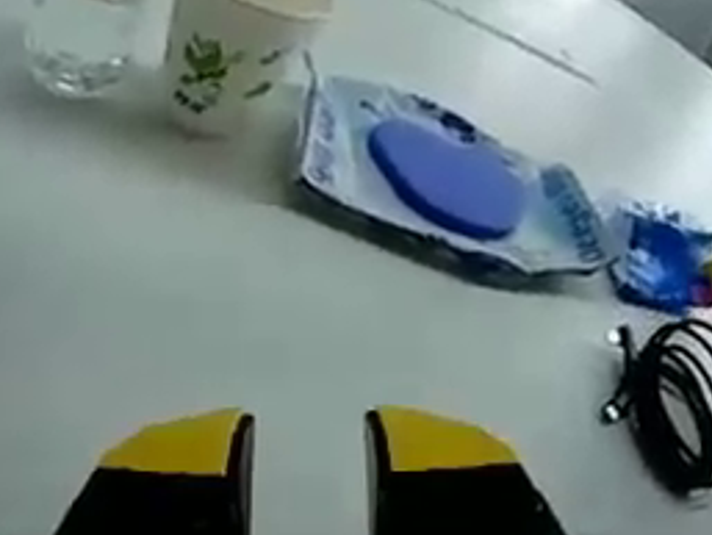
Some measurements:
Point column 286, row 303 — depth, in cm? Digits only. 24.1
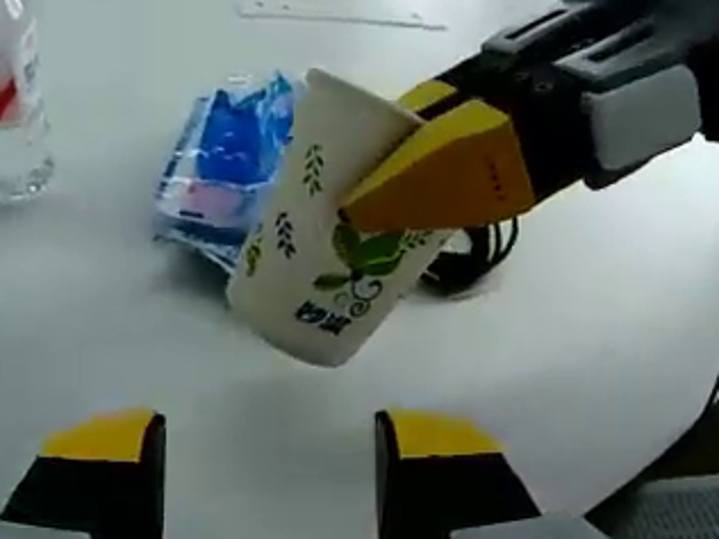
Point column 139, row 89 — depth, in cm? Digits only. 34.7
